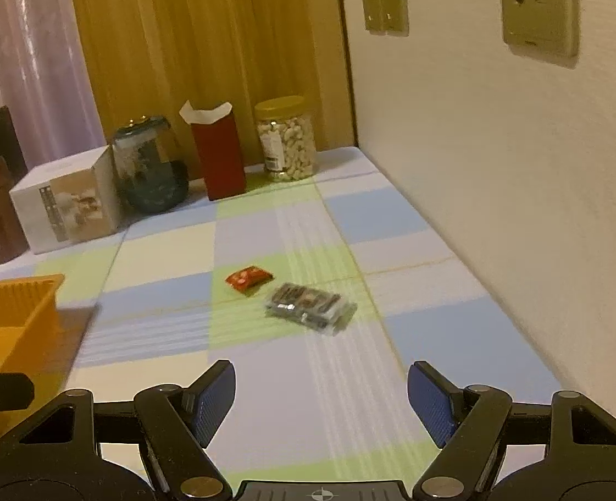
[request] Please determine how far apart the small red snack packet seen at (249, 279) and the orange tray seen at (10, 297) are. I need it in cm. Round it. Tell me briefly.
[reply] That's roughly 35 cm.
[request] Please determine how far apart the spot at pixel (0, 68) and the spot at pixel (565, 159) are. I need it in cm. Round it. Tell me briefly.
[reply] That's roughly 194 cm.
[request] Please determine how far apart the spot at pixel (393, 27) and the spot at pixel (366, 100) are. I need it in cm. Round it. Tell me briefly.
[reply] That's roughly 23 cm.
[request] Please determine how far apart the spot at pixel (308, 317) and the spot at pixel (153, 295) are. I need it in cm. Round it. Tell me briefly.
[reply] That's roughly 22 cm.
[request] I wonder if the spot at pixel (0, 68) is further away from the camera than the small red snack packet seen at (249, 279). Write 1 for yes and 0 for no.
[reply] 1
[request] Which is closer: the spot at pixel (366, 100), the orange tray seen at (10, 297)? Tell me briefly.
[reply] The orange tray seen at (10, 297).
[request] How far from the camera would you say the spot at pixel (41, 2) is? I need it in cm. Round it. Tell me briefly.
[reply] About 117 cm.
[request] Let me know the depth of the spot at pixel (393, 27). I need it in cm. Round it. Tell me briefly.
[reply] 50 cm.
